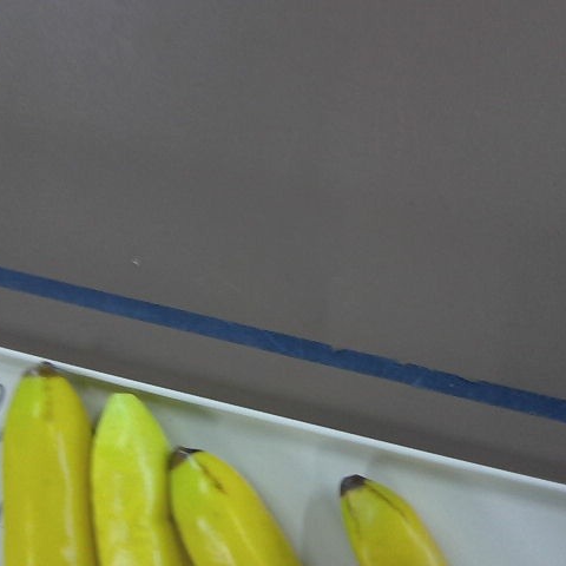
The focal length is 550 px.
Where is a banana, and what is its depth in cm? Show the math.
Pixel: (47, 425)
Edges: (2, 465), (88, 464)
Apparent size = √((88 − 2)² + (465 − 464)²) = 86 px
Physical size ≈ 3.7 cm
Depth = focal length × physical size / apparent size = 550 × 3.7 / 86 = 23.7 cm
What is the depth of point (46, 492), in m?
0.240
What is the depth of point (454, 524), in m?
0.247
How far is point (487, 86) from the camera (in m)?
0.274
